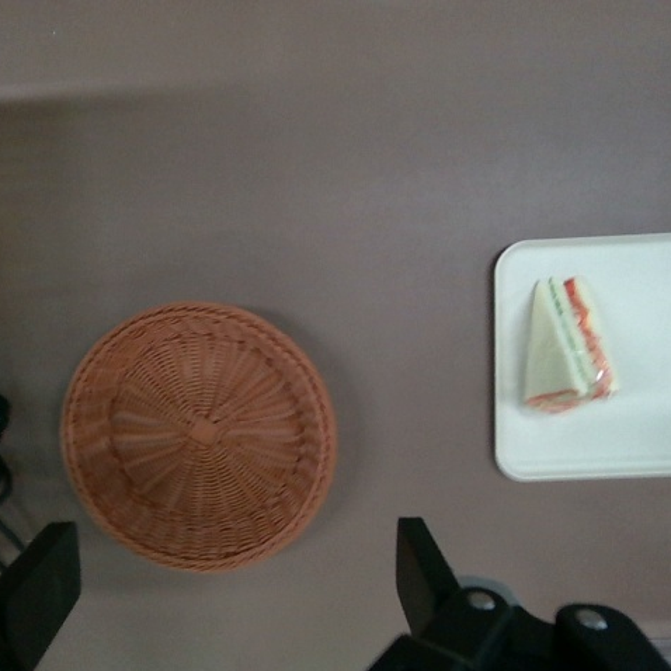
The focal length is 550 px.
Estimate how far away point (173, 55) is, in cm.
57.9
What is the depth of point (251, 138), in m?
0.586
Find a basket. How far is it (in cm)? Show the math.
Location: (200, 421)
Edge pixels: (138, 315), (260, 559)
Size in the image = √((260 - 138)² + (559 - 315)²) = 273 px
Physical size ≈ 29.4 cm
Distance = focal length · physical size / size in the image = 550 · 29.4 / 273 = 59.2 cm
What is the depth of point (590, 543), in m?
0.630
